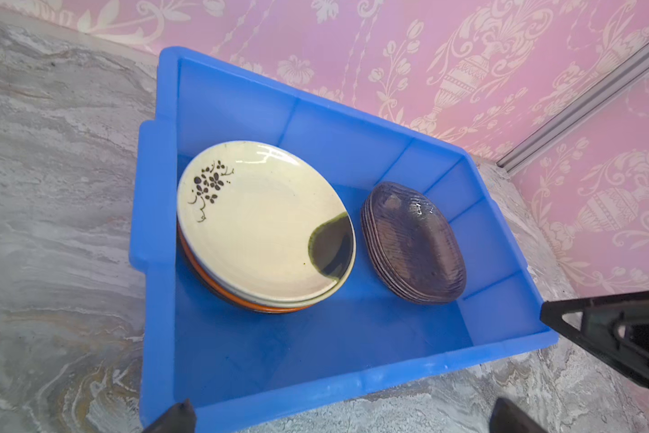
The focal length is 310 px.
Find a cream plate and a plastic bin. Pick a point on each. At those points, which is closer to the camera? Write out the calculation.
Cream plate: pixel (265, 224), depth ≈ 27.7 cm
Plastic bin: pixel (256, 367), depth ≈ 23.8 cm
Compare the depths: 23.8 < 27.7
Closer to the camera: plastic bin
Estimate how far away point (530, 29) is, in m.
0.473
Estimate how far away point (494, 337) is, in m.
0.361
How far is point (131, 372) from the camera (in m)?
0.202
